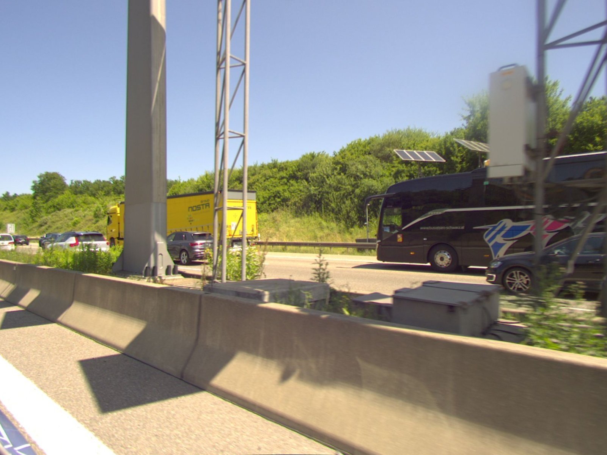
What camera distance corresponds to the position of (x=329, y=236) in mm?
29573

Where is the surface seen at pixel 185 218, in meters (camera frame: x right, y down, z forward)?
(-7.65, -0.53, 24.23)

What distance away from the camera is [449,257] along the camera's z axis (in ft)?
44.3

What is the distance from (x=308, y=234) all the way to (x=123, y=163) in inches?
958

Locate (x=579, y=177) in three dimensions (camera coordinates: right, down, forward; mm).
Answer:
(1925, -342, 2711)

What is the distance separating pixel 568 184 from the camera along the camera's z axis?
103 inches

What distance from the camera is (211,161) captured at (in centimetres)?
528

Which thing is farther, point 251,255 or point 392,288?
point 392,288

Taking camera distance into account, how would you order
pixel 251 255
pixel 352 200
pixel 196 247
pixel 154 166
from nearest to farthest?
pixel 251 255, pixel 154 166, pixel 196 247, pixel 352 200

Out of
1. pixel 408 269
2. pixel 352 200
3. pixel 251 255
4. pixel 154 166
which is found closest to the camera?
pixel 251 255

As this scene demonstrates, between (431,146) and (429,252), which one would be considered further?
(431,146)

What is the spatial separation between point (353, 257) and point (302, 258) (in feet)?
9.51

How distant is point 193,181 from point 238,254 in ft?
177

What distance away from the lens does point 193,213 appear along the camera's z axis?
23.6 metres

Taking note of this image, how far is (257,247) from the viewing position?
6.06 metres

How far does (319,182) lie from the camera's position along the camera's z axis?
35.2m

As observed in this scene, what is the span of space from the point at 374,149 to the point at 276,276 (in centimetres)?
2228

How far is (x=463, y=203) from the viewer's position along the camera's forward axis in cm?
1323

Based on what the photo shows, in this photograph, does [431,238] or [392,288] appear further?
[431,238]

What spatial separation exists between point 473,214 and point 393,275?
3.32 m

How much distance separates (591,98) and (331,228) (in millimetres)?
27342

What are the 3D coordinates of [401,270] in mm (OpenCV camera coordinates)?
(3792, 1619, 14750)

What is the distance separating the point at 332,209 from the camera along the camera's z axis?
32.5 metres
